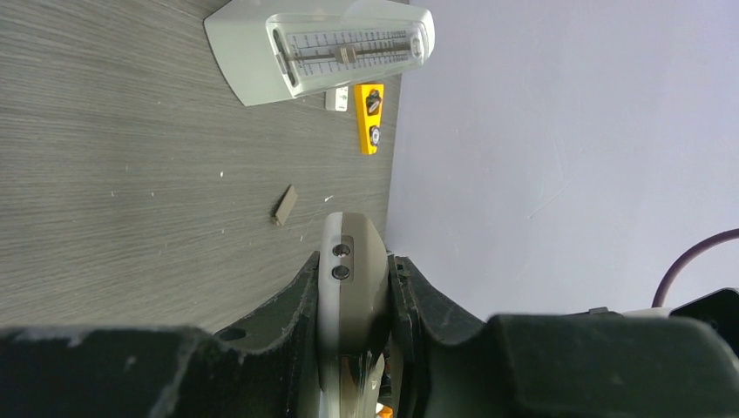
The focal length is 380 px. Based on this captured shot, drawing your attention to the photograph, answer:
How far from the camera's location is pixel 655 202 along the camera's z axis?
0.704 meters

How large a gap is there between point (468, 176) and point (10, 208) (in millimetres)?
752

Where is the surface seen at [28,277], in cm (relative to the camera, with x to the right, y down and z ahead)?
(-22.9, 4.5, 25.0)

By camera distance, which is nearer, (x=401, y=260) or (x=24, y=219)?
(x=401, y=260)

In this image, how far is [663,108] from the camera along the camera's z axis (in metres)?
0.687

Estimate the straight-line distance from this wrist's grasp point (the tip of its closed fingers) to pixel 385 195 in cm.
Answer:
71.2

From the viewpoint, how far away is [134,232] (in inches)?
12.40

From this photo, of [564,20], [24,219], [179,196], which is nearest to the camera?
[24,219]

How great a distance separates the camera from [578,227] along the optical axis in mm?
760

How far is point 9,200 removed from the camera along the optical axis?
0.235 metres

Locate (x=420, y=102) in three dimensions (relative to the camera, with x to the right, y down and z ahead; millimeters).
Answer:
(117, -247, 864)

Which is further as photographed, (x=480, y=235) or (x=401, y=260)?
(x=480, y=235)

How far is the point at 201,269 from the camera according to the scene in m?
0.388

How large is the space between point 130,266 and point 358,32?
0.919 ft

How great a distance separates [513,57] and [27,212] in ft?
2.681

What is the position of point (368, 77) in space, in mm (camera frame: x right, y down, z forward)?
(-1, -124, 353)

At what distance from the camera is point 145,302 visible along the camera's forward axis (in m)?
0.333

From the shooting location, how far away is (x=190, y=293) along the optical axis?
14.89 inches

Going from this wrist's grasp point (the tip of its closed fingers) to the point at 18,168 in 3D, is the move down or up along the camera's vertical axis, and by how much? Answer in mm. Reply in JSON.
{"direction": "up", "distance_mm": 45}

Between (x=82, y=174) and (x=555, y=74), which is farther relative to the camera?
(x=555, y=74)

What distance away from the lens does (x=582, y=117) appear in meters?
0.740

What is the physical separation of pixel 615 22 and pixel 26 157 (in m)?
0.891

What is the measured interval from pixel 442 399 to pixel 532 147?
2.652 ft

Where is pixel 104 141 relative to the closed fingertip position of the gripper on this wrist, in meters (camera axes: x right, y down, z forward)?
(-0.197, -0.070, 0.132)

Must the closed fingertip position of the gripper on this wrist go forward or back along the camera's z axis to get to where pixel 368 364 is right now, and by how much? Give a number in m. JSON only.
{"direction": "back", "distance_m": 0.040}

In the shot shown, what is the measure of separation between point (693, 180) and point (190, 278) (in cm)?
83.6

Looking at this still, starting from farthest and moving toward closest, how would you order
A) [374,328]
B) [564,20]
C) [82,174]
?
[564,20] → [82,174] → [374,328]
